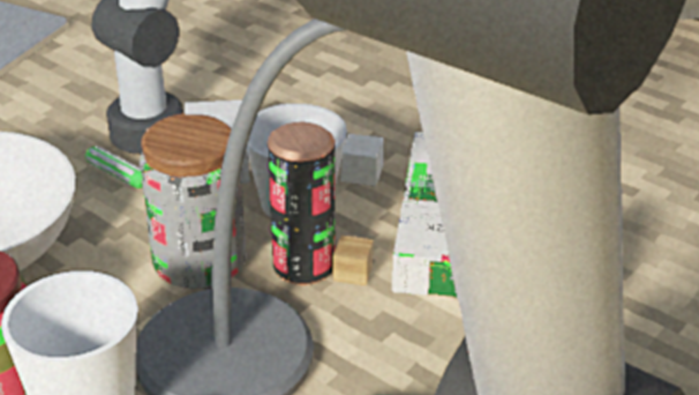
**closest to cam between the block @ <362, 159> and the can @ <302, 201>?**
the can

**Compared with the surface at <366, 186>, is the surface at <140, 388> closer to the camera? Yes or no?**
yes

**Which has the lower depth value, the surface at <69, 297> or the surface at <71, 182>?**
the surface at <69, 297>

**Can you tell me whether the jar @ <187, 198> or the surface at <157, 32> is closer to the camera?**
the jar @ <187, 198>

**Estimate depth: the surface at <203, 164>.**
898 mm

